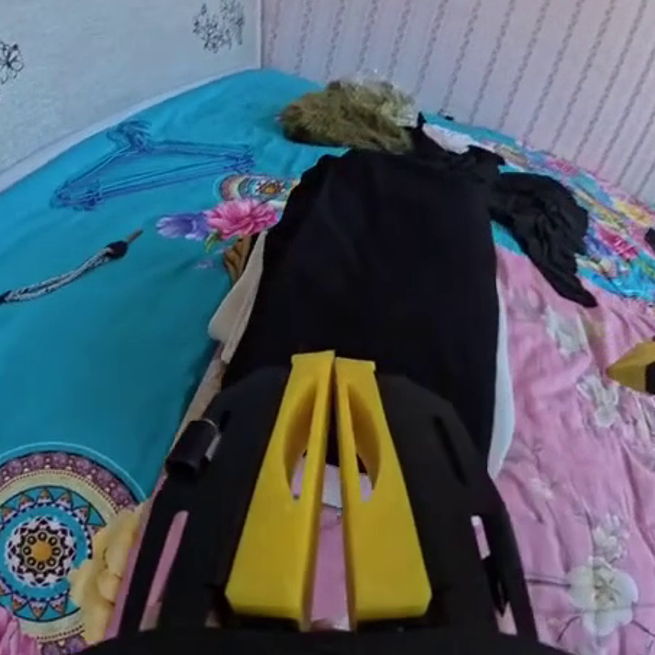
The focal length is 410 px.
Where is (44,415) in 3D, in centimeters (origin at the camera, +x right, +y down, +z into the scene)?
(-35.2, 10.3, 42.9)

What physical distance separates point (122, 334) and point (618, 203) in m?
2.06

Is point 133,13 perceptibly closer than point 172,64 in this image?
Yes

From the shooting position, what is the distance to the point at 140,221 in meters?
0.75

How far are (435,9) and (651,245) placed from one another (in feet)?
4.72

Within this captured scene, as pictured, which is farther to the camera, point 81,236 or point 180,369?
point 81,236

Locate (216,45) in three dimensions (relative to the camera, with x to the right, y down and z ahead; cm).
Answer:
(-44.7, -111.9, 137.7)

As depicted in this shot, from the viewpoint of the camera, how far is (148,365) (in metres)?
0.52

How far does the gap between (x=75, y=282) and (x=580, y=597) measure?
0.86 m

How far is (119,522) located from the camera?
1.200 feet

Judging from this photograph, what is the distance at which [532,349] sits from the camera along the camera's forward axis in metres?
0.68

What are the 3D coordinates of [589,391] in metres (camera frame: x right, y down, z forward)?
(0.476, 0.110, 0.644)

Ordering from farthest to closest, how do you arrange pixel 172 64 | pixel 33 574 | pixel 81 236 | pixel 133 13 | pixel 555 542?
1. pixel 172 64
2. pixel 133 13
3. pixel 81 236
4. pixel 555 542
5. pixel 33 574

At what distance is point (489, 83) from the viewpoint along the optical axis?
1756mm

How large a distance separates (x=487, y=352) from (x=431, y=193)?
0.23 metres

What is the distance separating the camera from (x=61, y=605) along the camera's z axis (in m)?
0.29

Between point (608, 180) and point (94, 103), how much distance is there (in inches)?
95.95

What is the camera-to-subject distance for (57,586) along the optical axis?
0.989 ft

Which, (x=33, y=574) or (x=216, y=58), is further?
(x=216, y=58)

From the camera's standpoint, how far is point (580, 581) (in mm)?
382

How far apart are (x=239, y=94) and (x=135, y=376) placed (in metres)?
1.32

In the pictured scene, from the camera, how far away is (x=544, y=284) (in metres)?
0.86

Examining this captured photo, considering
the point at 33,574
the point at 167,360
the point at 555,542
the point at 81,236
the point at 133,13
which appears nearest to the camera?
the point at 33,574
